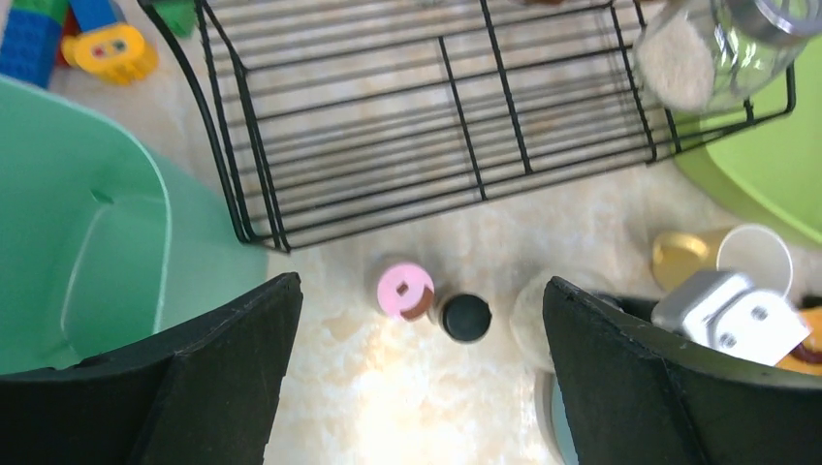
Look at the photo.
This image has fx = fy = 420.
measured distance the small jar at pixel <460, 312> to the shiny-lidded cylindrical jar at pixel <714, 47> - 10.0 in
depth to the shiny-lidded cylindrical jar at pixel <714, 47> - 10.6 in
the small jar at pixel <460, 312> camera depth - 13.5 in
